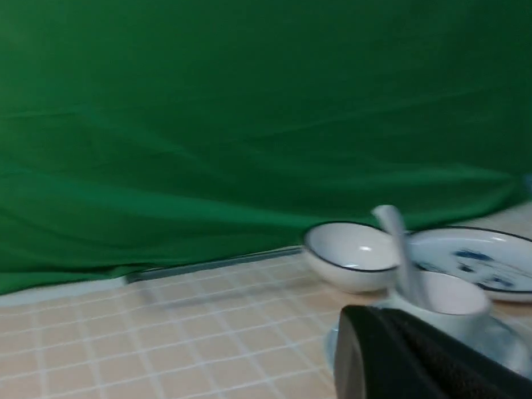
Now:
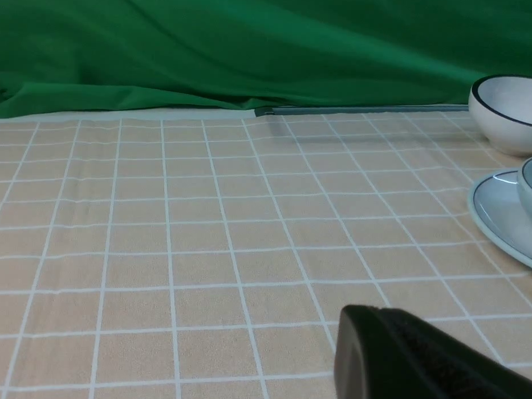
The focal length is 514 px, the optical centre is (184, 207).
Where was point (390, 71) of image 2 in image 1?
[238, 227]
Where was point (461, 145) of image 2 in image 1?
[308, 289]
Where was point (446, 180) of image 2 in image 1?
[301, 329]
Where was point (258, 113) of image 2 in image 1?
[126, 281]
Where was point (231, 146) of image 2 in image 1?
[106, 322]
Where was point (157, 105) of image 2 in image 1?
[27, 286]
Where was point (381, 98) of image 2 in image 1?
[235, 251]
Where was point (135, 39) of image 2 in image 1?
out of view
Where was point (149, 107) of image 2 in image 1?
[18, 290]
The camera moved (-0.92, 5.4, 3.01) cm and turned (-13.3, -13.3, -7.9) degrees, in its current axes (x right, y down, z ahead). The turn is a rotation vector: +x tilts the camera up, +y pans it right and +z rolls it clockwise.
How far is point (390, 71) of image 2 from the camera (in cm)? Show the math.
Same point in image 1: (238, 227)
Lens distortion: small
Corrected for the turn = (238, 227) rotated by (13.3, 13.3, 7.9) degrees = (371, 121)
Parallax in y = 121 - 71 = 50 px
Pixels from centre = 121 - 207 = -86 px
Depth = (focal length × move down - pixels from centre × move ahead) / parallax = (514 × 5.4 - (-86) × 3.01) / 50 = (2775.6 - (-258.86)) / 50 = 3034.46 / 50 = 60.7 cm
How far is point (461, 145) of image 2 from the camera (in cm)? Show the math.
Same point in image 1: (308, 289)
Lens distortion: small
Corrected for the turn = (308, 289) rotated by (13.3, 13.3, 7.9) degrees = (436, 197)
Parallax in y = 197 - 145 = 52 px
Pixels from centre = 197 - 207 = -10 px
Depth = (focal length × move down - pixels from centre × move ahead) / parallax = (514 × 5.4 - (-10) × 3.01) / 52 = (2775.6 - (-30.1)) / 52 = 2805.7 / 52 = 54.0 cm
